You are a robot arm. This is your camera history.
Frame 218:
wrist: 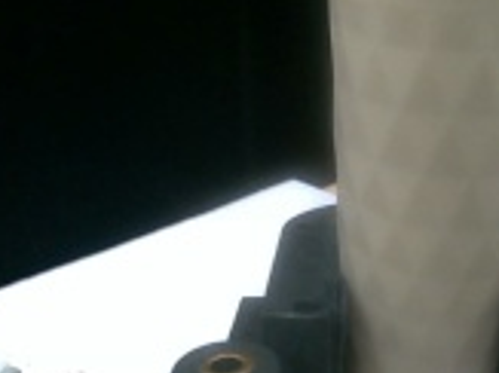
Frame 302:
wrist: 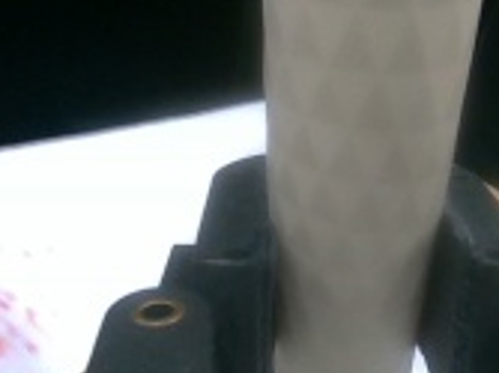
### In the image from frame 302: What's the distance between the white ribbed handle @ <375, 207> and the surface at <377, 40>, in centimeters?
About 2.1 cm

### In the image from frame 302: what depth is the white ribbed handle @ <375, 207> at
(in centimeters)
About 7.8 cm

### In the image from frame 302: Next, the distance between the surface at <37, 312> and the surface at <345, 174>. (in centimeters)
About 29.6 cm

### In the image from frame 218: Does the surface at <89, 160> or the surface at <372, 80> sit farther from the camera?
The surface at <89, 160>

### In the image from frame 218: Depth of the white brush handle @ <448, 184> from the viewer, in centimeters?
About 7.1 cm

